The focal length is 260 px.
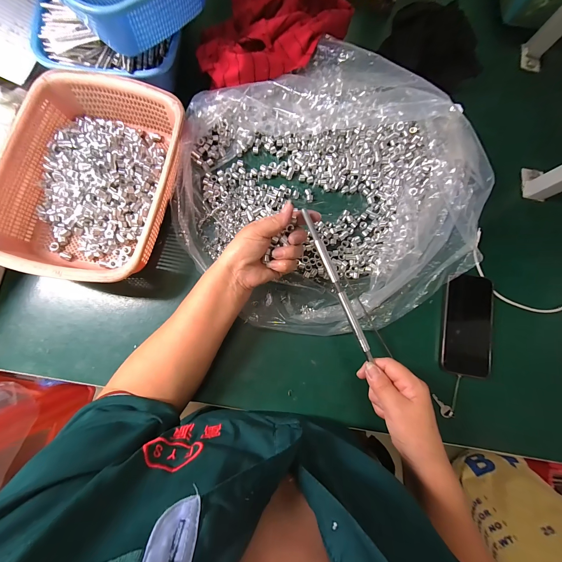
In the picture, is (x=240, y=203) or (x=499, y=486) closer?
(x=240, y=203)

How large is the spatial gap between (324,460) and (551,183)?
1.801 ft

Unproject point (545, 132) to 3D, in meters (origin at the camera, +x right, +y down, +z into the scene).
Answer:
(0.496, -0.279, 0.481)

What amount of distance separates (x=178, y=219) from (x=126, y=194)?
8.0cm

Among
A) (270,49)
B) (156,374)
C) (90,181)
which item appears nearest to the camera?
(156,374)

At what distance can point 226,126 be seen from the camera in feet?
1.418

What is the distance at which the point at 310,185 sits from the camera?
0.445 meters

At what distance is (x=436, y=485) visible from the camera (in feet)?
0.900

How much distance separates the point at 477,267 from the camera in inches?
17.15

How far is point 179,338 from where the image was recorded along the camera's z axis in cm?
31.1

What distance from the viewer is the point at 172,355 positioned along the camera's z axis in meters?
0.306

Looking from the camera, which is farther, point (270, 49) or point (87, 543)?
point (270, 49)

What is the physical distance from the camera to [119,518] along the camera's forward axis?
0.158m

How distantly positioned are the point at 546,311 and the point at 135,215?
67.5cm

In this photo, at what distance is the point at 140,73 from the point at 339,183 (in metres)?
0.345

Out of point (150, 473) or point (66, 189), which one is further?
point (66, 189)

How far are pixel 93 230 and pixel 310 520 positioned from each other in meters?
0.431

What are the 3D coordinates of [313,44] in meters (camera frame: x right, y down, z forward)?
(0.052, -0.378, 0.410)

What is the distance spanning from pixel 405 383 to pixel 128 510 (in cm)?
28.5

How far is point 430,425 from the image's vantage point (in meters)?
0.281

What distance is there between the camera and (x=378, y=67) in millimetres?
367

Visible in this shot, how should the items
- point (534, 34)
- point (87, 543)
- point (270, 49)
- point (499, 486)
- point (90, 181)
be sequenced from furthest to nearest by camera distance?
point (499, 486), point (534, 34), point (270, 49), point (90, 181), point (87, 543)

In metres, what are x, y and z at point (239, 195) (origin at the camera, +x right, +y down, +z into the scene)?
(-0.070, -0.142, 0.427)
